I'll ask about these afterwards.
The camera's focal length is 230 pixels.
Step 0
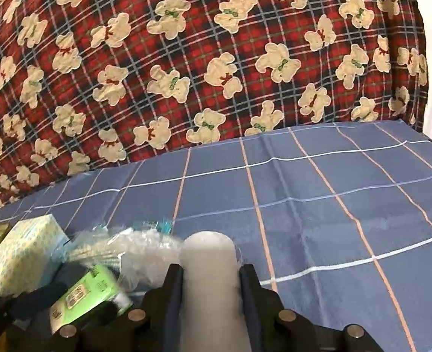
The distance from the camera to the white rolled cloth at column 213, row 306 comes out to 9.1 cm.
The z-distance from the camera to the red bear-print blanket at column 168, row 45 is 32.8 cm.
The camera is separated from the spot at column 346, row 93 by 36.5 cm.
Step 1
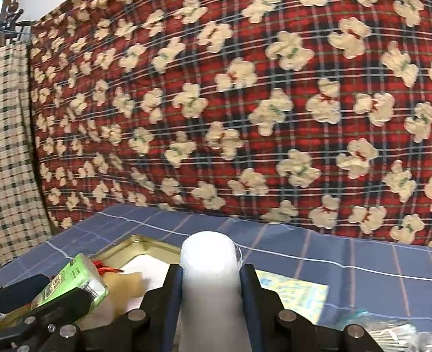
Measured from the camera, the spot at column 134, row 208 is 60.3 cm away.
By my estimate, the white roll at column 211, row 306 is 9.1 cm from the camera.
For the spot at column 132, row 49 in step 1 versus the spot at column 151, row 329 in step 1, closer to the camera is the spot at column 151, row 329 in step 1.
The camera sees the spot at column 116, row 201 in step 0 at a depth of 30.8 cm.
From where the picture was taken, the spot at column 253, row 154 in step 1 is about 42.1 cm away.
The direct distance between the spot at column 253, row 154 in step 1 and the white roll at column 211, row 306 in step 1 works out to 35.1 cm.
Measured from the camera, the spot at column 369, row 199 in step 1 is 35.7 cm away.
